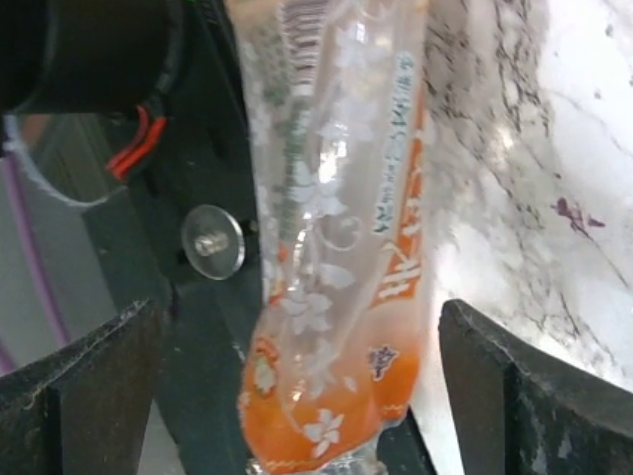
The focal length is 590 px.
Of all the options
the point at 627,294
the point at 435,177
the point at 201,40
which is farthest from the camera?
the point at 201,40

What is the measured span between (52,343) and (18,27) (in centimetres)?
19.5

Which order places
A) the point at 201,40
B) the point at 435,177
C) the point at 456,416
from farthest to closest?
1. the point at 201,40
2. the point at 435,177
3. the point at 456,416

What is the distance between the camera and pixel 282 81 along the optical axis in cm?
15.8

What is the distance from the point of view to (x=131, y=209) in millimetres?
260

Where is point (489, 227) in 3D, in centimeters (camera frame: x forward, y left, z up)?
(18.1, -5.4, 0.3)

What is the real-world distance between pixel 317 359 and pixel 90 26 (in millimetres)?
121

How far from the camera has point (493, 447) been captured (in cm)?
10.2

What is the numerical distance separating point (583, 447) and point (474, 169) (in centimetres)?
12.3

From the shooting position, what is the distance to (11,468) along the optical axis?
78 mm

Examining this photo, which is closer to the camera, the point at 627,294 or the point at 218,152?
the point at 627,294

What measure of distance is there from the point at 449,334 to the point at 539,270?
5.5 centimetres

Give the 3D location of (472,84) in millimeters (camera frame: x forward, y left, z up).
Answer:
(175, -47, 46)

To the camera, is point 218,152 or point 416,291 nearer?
point 416,291

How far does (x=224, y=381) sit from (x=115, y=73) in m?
0.133

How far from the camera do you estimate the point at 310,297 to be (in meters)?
0.150

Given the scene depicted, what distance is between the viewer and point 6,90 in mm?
160

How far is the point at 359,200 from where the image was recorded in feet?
0.470

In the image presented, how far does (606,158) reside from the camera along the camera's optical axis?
0.161 metres

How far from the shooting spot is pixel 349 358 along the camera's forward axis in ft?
0.513

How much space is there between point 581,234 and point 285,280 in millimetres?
87

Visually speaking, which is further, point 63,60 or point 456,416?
point 63,60

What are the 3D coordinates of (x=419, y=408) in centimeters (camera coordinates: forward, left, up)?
(20.7, -3.7, -6.1)
